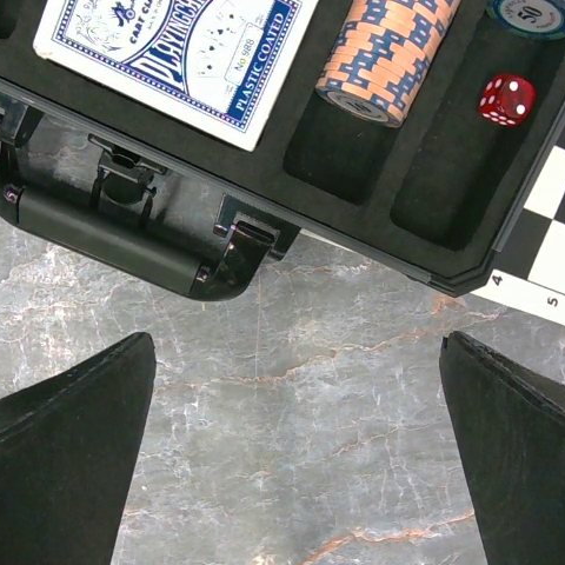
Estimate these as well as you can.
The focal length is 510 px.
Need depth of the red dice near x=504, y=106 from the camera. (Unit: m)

0.227

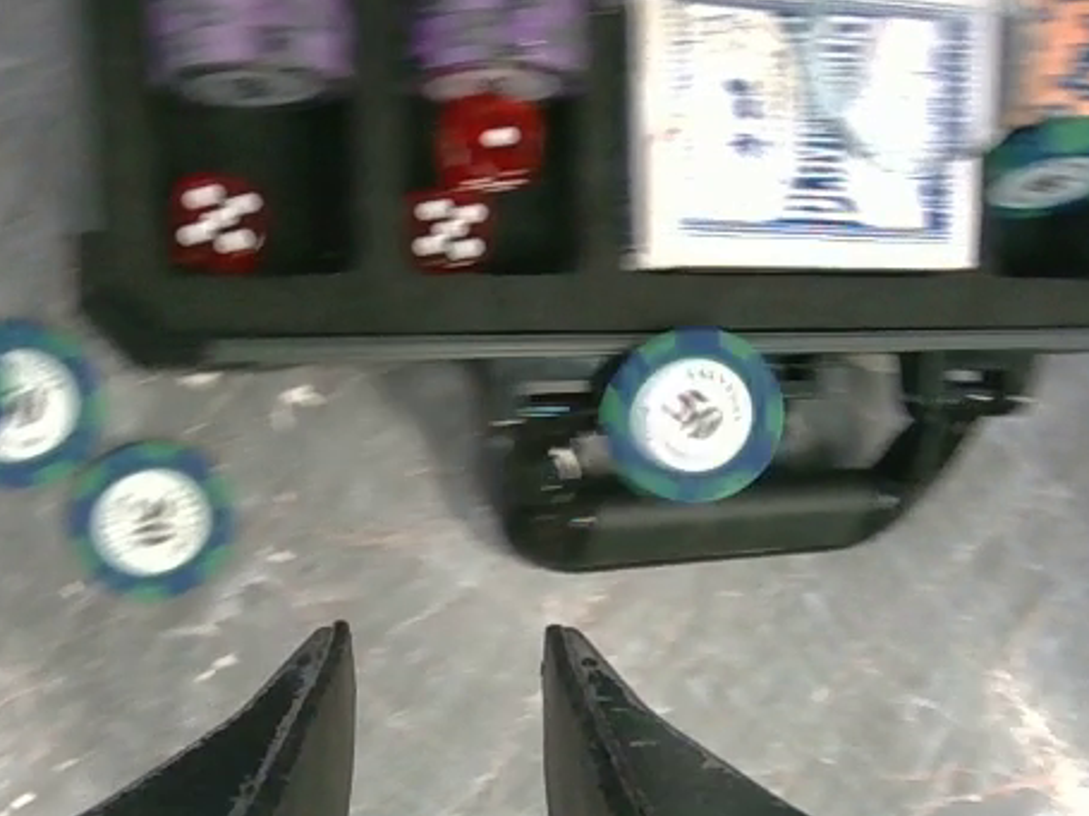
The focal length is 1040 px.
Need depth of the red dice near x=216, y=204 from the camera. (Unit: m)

0.217

